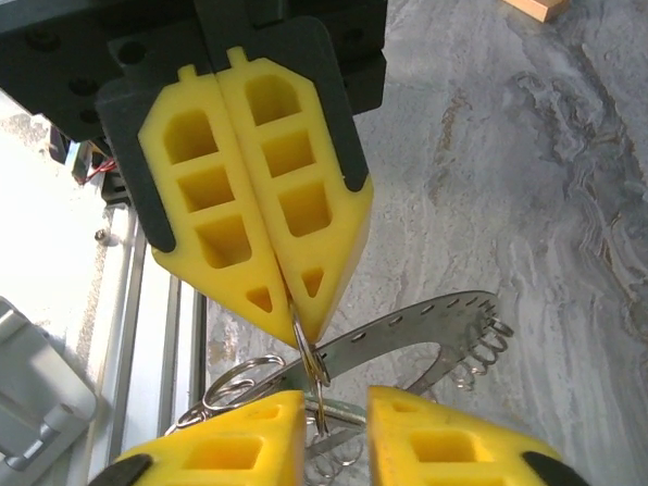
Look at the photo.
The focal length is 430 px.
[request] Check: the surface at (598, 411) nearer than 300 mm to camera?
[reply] Yes
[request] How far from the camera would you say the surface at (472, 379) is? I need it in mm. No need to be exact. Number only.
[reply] 236
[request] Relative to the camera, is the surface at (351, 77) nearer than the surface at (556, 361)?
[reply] Yes
